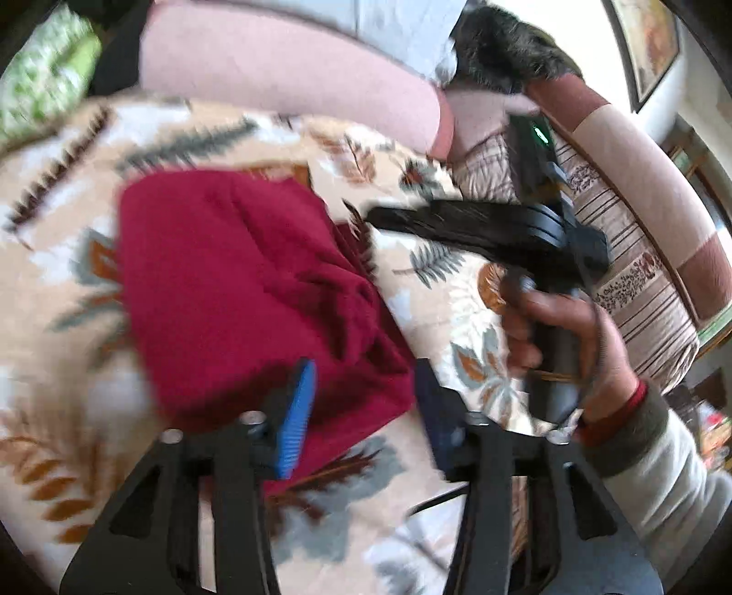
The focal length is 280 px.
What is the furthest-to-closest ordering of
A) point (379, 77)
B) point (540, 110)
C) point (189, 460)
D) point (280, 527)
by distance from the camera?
1. point (540, 110)
2. point (379, 77)
3. point (280, 527)
4. point (189, 460)

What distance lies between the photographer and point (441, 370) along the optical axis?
28.5 centimetres

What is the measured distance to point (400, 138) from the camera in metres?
0.518

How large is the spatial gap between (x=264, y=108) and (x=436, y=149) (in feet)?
1.354

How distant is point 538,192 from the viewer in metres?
0.148

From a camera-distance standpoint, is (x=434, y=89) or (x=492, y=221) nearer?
(x=492, y=221)

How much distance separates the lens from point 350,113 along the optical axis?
43.4 centimetres

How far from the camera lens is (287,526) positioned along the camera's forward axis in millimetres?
138

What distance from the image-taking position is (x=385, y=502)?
17.9 centimetres

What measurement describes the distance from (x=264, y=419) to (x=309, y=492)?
12.7cm

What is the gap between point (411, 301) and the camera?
322 mm

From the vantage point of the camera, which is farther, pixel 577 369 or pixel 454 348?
pixel 454 348

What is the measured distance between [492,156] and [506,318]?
0.591m

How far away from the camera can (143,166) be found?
0.225 meters

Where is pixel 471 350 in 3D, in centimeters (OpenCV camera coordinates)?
(13.6, 6.4, 32.9)

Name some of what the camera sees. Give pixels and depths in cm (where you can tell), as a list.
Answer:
- leaf-print blanket (457, 293): 38.1 cm
- pink cushion (284, 68): 32.8 cm
- red garment (238, 284)

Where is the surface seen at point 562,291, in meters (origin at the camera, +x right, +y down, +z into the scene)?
(0.133, -0.005, 0.153)

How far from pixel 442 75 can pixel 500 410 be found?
797mm
